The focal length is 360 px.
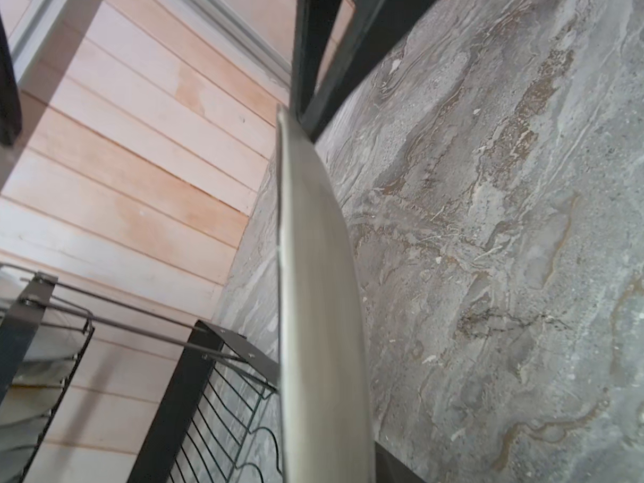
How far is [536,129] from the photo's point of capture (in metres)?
0.280

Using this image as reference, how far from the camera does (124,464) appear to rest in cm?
57.0

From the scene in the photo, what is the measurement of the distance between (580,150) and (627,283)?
0.098 metres

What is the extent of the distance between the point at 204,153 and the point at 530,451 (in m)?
0.654

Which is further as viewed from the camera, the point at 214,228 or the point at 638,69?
the point at 214,228

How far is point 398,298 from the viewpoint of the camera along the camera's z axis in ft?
1.045

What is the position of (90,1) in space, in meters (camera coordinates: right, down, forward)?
(-0.356, -0.345, 0.607)

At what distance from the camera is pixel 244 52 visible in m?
0.743

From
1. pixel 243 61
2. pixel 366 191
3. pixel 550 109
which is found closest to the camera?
pixel 550 109

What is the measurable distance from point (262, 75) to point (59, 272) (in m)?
0.495

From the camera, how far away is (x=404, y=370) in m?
0.281

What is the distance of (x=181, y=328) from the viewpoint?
0.637 m

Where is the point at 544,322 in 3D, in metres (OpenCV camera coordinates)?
(0.142, 0.049, 0.215)

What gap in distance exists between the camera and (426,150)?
37.2 cm

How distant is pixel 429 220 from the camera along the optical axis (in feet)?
1.081

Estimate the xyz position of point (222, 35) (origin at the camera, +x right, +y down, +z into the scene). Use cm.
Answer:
(-18.6, -36.2, 72.3)

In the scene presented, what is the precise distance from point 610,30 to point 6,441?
20.43 inches

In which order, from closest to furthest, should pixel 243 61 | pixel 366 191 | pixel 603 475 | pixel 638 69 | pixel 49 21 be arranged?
pixel 603 475 → pixel 638 69 → pixel 366 191 → pixel 49 21 → pixel 243 61

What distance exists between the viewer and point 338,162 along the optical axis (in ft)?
1.666

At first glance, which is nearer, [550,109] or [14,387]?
[14,387]

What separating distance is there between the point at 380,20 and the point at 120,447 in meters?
0.680

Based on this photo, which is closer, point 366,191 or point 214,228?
point 366,191

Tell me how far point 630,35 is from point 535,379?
23.7 cm
